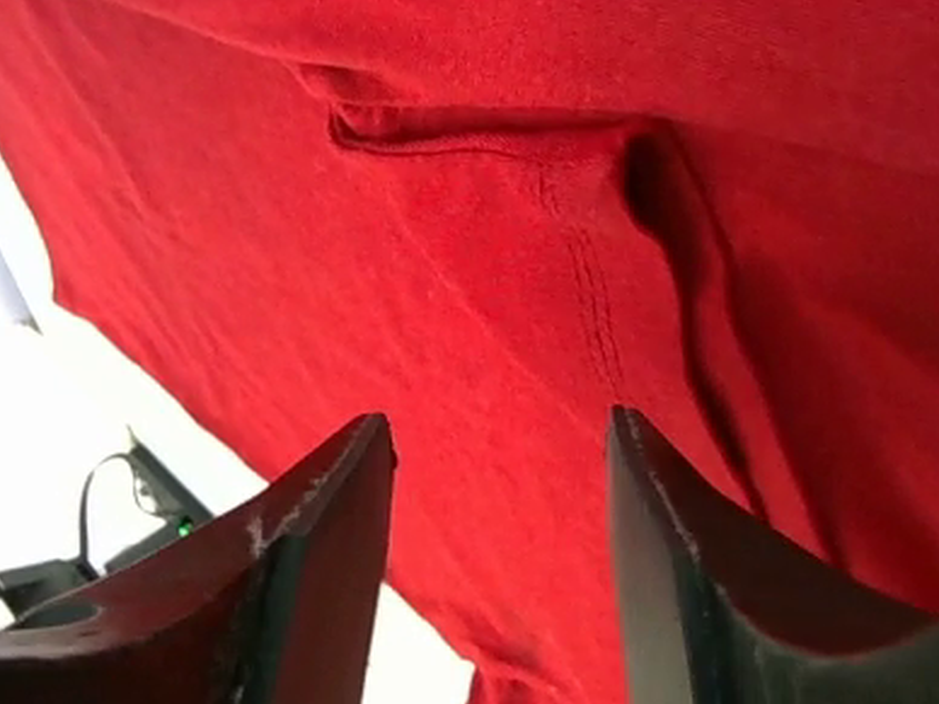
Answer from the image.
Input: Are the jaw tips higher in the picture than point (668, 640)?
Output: yes
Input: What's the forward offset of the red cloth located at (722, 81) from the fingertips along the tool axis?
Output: ~3.9 cm
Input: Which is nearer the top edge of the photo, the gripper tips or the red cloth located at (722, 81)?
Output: the red cloth located at (722, 81)
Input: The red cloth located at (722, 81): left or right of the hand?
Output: right
